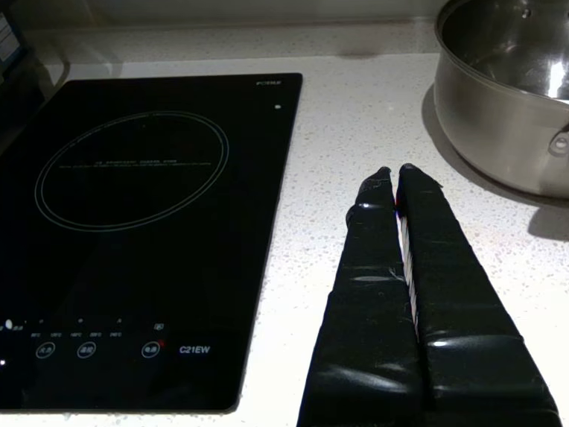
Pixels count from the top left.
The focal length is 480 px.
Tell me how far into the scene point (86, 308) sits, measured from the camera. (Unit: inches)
around 14.2 in
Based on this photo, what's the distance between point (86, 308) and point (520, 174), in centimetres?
around 32.6 cm
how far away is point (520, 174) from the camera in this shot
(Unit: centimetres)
around 33.5 cm
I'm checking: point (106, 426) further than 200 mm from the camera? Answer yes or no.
yes
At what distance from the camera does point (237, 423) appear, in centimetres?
around 28.4 cm
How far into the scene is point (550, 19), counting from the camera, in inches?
around 16.1 in
